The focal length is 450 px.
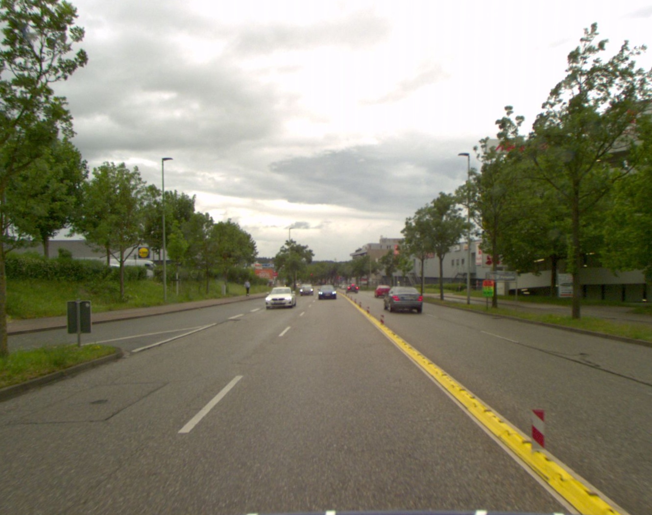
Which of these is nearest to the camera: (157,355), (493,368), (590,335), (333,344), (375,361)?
(493,368)

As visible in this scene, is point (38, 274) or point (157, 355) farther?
point (38, 274)

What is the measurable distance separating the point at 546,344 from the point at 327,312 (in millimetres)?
14486

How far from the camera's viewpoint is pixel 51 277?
25.3 metres

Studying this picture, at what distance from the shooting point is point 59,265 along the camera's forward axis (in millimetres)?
25620

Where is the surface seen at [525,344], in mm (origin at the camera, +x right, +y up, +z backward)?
(5476, -2426, -12057)

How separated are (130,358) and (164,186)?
2334 cm

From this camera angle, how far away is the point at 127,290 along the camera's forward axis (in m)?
28.2

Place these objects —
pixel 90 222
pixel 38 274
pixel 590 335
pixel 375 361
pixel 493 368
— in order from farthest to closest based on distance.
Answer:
pixel 90 222 > pixel 38 274 > pixel 590 335 > pixel 375 361 > pixel 493 368

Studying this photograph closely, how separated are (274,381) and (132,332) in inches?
396

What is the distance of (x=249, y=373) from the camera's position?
8.49 m

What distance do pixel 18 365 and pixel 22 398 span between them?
1045 mm

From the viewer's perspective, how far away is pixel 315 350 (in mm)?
11019

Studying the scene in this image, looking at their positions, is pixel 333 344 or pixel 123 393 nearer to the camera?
pixel 123 393

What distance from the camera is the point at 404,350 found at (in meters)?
10.2

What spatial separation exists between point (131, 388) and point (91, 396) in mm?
607

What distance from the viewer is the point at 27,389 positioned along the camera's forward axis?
7135 millimetres

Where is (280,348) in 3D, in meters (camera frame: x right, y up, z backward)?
(-1.21, -2.44, -11.78)

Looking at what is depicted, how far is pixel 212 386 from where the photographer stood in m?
7.44

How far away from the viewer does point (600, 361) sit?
9.53 meters

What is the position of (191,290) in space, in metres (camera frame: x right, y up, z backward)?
(-13.21, -3.38, -43.91)

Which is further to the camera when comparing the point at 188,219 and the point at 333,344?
the point at 188,219

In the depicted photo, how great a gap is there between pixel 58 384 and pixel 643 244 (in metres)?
26.1
